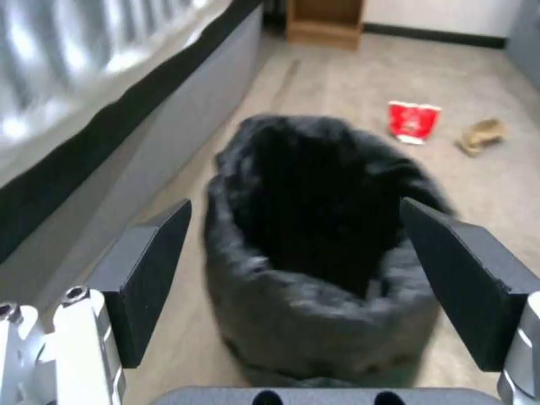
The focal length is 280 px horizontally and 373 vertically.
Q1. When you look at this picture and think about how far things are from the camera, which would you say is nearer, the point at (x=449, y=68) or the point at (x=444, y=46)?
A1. I'd say the point at (x=449, y=68).

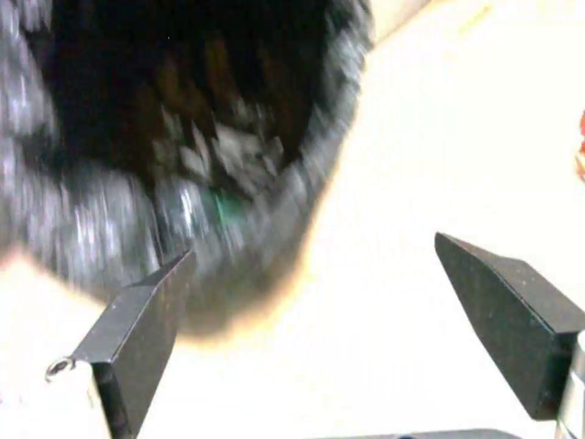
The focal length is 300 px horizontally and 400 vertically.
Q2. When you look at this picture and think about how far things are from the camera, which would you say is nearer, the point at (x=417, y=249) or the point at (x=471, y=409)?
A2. I'd say the point at (x=471, y=409).

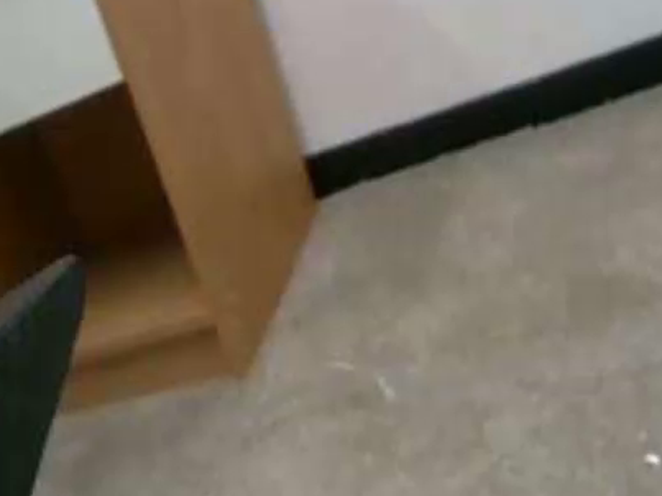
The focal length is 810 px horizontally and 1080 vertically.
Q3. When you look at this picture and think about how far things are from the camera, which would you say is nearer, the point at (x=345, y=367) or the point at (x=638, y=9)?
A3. I'd say the point at (x=345, y=367).

